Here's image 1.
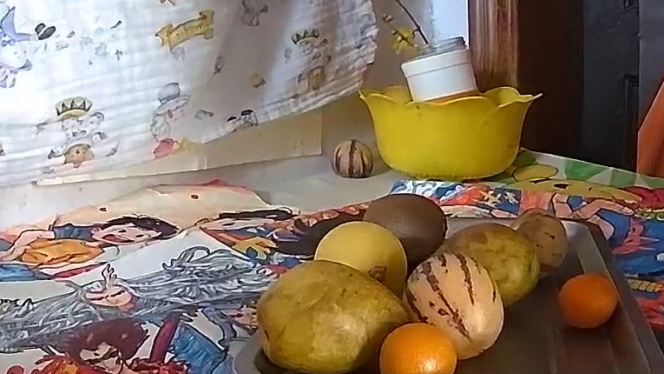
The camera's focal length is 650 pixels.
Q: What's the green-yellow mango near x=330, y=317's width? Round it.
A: 2 inches
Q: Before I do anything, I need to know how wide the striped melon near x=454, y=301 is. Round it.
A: 2 inches
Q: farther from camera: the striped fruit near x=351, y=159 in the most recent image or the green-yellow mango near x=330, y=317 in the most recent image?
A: the striped fruit
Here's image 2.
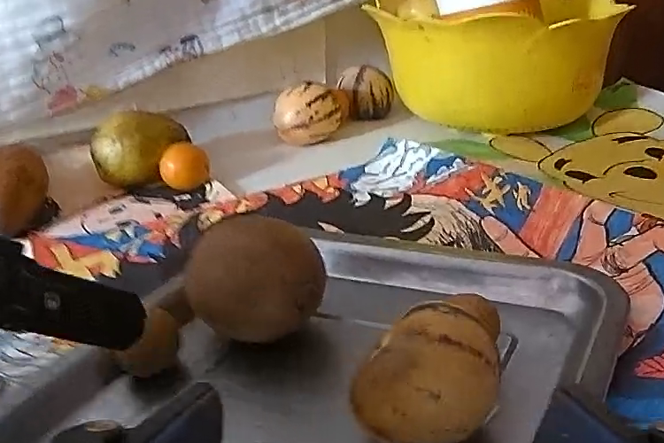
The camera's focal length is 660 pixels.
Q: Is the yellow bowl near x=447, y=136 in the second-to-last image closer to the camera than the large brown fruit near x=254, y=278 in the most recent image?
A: no
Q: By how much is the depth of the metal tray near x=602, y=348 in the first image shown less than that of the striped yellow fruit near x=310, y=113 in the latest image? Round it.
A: 7 inches
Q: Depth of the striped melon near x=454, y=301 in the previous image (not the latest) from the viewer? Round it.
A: 12 inches
